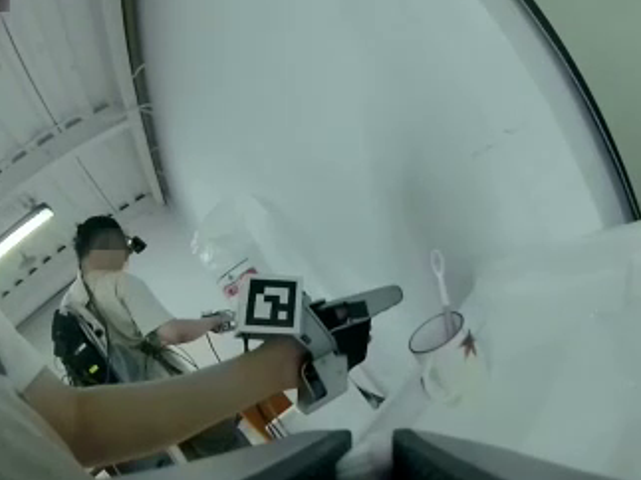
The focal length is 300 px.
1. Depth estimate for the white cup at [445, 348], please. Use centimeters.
Around 32.6 centimeters.
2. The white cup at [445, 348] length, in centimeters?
10.8 centimeters.
